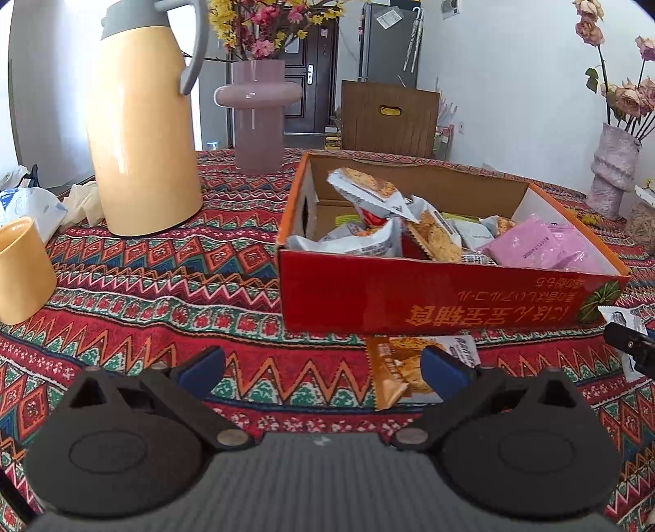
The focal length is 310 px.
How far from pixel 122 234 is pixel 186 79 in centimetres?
19.7

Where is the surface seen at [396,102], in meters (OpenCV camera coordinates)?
(0.289, -0.676, 1.060)

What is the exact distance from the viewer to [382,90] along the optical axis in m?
1.046

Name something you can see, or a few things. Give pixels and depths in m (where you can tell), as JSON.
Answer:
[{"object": "red cardboard box", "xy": [430, 299], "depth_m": 0.193}, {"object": "yellow thermos jug", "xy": [139, 135], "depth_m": 0.260}, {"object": "yellow cup", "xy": [23, 270]}, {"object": "pink vase", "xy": [258, 115], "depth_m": 0.444}, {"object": "orange cracker packet", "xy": [403, 368], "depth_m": 0.179}]

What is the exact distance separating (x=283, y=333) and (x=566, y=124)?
1.250 m

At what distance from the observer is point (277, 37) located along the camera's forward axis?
0.386m

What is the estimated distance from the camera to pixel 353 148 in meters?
1.158

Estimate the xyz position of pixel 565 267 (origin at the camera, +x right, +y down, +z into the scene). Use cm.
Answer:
(20.3, -0.5, 19.7)

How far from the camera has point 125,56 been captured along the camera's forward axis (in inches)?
8.16

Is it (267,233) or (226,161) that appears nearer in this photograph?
(267,233)

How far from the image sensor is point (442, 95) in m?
1.932

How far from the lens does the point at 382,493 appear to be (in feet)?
0.140

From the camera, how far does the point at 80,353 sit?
17.6 cm

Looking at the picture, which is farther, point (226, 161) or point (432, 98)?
point (432, 98)

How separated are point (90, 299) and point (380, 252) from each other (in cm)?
25.8

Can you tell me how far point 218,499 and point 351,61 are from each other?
4713mm

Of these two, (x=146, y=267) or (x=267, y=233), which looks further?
(x=267, y=233)

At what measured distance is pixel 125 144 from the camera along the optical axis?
0.258 metres
